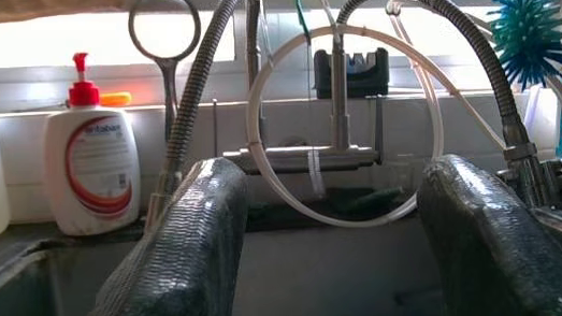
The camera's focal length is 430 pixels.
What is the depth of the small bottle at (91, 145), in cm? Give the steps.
True size ≈ 15.6 cm
Endpoints: (91, 82), (91, 233)
Size in the image = 233 - 82 = 151 px
Distance from the camera = focal length · true size / size in the image = 430 · 15.6 / 151 = 44.4 cm
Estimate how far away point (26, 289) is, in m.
0.390
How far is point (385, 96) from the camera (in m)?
0.521
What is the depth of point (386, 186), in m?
0.510
